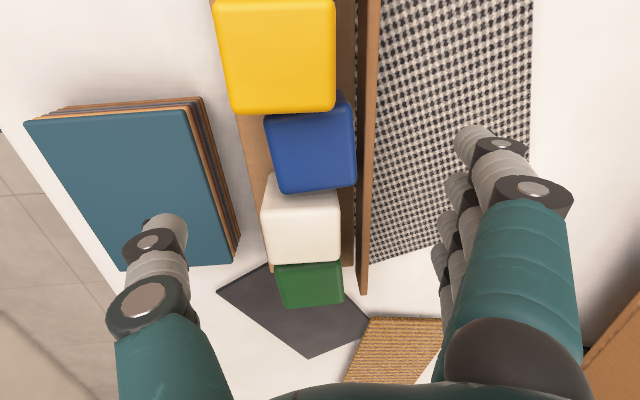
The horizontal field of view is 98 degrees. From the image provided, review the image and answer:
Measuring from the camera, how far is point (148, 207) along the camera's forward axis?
0.812ft

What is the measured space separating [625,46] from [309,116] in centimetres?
28.9

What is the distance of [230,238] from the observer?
0.29 metres

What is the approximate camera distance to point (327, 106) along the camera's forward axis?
15.6 centimetres

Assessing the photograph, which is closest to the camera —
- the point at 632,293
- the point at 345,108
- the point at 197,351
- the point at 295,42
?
the point at 197,351

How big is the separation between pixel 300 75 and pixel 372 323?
0.38m

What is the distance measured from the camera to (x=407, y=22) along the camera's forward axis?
0.22m

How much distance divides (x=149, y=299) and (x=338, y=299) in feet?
0.64

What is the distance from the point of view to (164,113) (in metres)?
0.20

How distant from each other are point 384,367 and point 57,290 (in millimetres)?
1669

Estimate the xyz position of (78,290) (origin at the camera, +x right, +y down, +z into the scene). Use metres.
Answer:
(-1.200, 0.450, 1.381)

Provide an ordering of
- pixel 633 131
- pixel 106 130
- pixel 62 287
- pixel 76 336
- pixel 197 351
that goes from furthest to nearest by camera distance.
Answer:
pixel 76 336, pixel 62 287, pixel 633 131, pixel 106 130, pixel 197 351

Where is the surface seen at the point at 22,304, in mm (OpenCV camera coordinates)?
(-1514, 532, 1415)

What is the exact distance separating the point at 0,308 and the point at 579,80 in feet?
7.56

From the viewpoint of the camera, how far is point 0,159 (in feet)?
3.29

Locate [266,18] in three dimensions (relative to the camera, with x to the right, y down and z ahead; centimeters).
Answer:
(-2.5, -8.6, 13.1)

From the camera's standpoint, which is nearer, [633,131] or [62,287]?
[633,131]

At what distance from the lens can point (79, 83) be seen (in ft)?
0.77

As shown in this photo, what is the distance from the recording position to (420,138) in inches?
10.62

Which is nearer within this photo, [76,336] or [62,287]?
[62,287]

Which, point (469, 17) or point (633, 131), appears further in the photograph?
point (633, 131)

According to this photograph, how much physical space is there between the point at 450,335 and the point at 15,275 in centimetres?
194.2

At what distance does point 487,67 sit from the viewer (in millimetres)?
238
